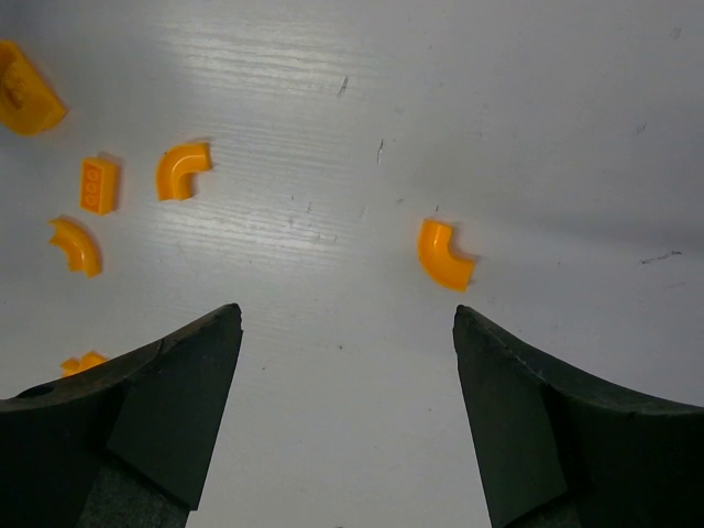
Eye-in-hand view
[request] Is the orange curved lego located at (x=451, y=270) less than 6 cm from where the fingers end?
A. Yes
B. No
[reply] B. No
